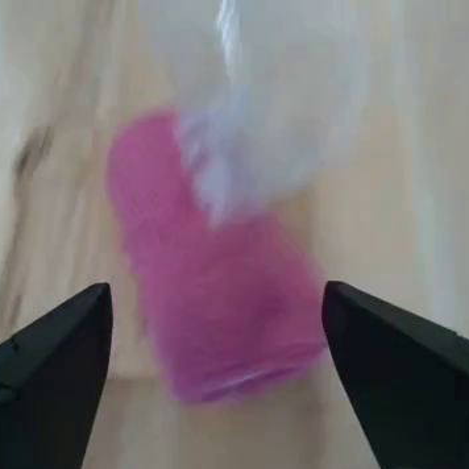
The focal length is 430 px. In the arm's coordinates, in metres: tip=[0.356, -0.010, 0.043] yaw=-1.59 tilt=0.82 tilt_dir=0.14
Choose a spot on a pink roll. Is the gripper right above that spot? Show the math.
Pink roll: at (228, 281)
Going straight down, the gripper lands at: (229, 336)
Offset right in the picture ~ 0.001 m
Offset up in the picture ~ 0.019 m
Picture right, in the arm's axes = (cos(yaw), sin(yaw)) = (cos(-1.59), sin(-1.59)) = (-0.019, -1.000)
Picture up, in the arm's axes = (-sin(yaw), cos(yaw)) = (1.000, -0.019)
Move = offset right * picture right + offset up * picture up = 0.001 * (-0.019, -1.000) + 0.019 * (1.000, -0.019) = (0.019, -0.001) m
New position = tip + move = (0.356, -0.010) + (0.019, -0.001) = (0.375, -0.011) m
Distance to move = sqrt(0.019**2 + (-0.001)**2) = 0.019 m
Lined up (within 0.02 m)? 0.019 < 0.02, so yes
